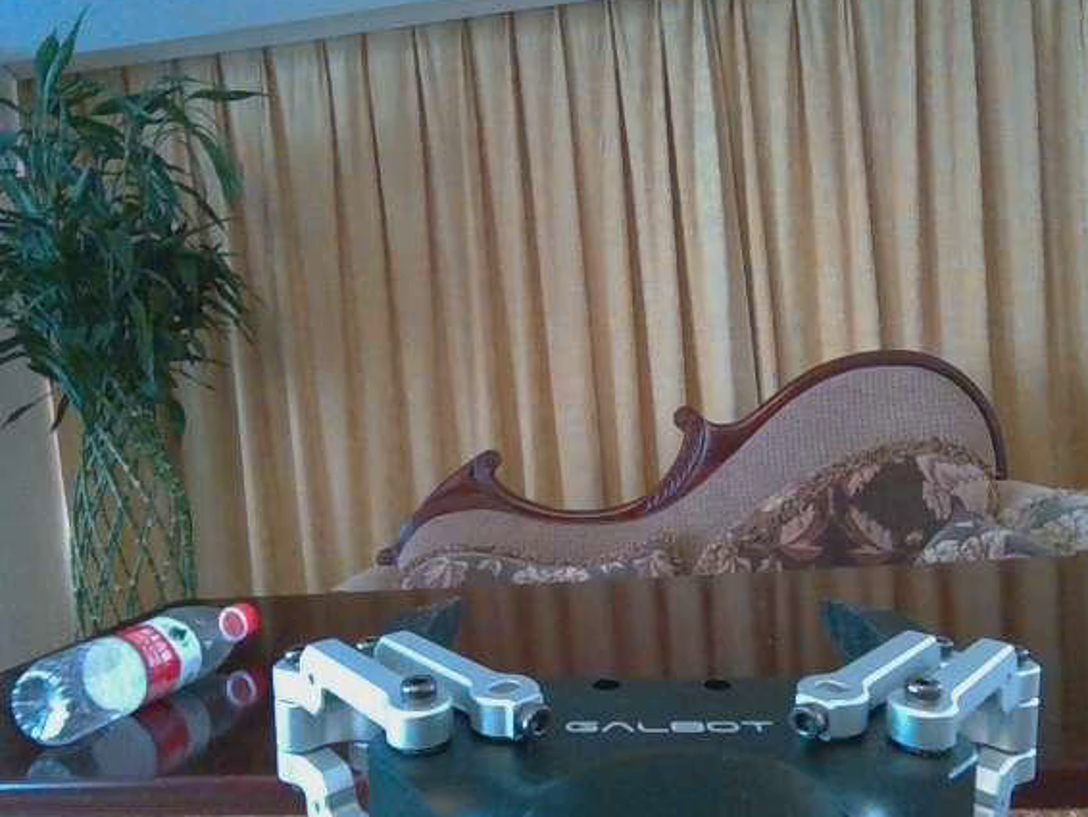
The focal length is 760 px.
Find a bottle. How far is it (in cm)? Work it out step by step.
Position in the image: (87, 685)
Edge pixels: (119, 631), (153, 700)
Apparent size = sqrt((153 - 119)^2 + (700 - 631)^2) = 77 px
True size ≈ 6.0 cm
Depth = focal length * true size / apparent size = 760 * 6.0 / 77 = 59.2 cm
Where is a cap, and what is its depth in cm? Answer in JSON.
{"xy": [237, 618], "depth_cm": 69.5}
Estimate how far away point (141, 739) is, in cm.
54.3
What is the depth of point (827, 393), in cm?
197.6
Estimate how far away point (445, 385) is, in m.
2.672
